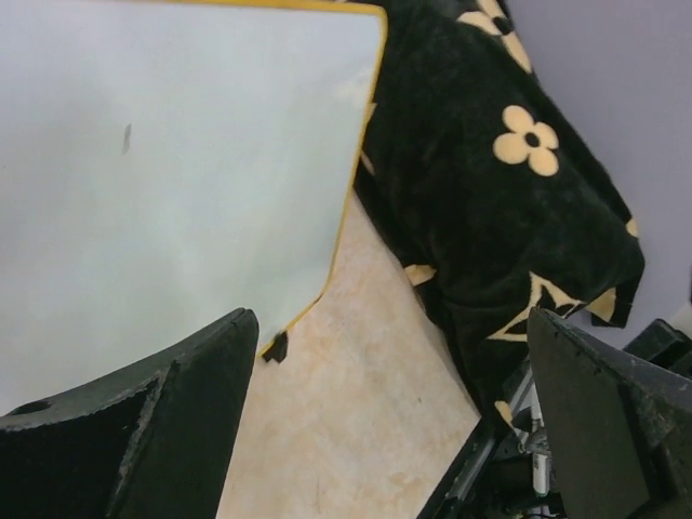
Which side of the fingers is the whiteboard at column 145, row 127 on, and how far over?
left 10.2cm

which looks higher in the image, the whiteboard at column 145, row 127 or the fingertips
the whiteboard at column 145, row 127

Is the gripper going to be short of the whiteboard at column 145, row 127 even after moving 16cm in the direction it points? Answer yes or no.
no

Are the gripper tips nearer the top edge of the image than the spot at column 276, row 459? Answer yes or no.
yes

